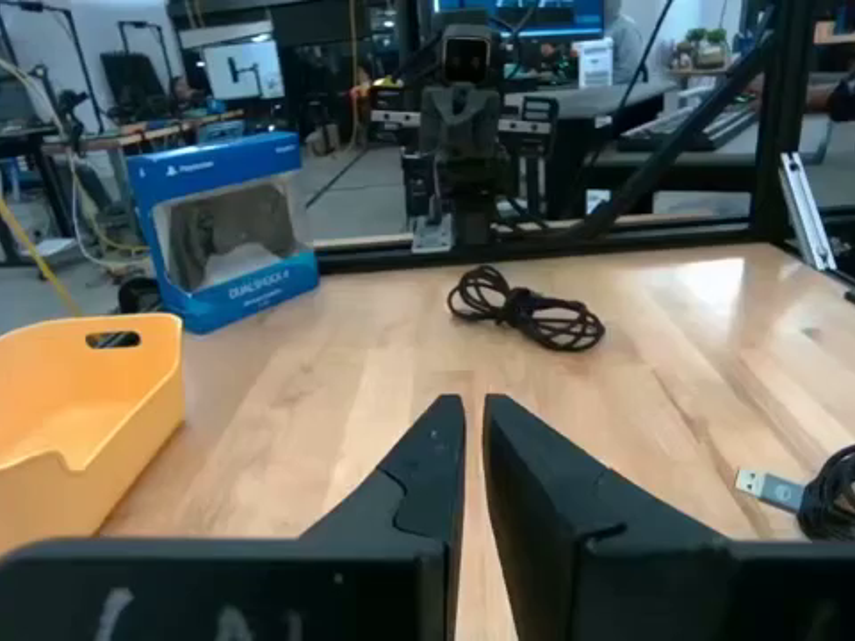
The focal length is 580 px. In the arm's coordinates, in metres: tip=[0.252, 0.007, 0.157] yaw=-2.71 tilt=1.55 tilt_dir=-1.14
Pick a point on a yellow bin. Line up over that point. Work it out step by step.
Yellow bin: at (4, 437)
Spot straight below the gripper: below the image
Error right in the image ≈ -0.328 m
Error up in the image ≈ 0.265 m
Image right, in the arm's axes = (cos(yaw), sin(yaw)) = (cos(-2.71), sin(-2.71)) = (-0.908, -0.418)
Image up, in the arm's axes = (-sin(yaw), cos(yaw)) = (0.418, -0.908)
Move = error right * image right + error up * image up = -0.328 * (-0.908, -0.418) + 0.265 * (0.418, -0.908) = (0.409, -0.104) m
New position = tip + move = (0.252, 0.007) + (0.409, -0.104) = (0.661, -0.097) m
Length of the move = sqrt(0.409^2 + (-0.104)^2) = 0.422 m
Lined up already (within 0.02 m)? 0.422 >= 0.02, so no
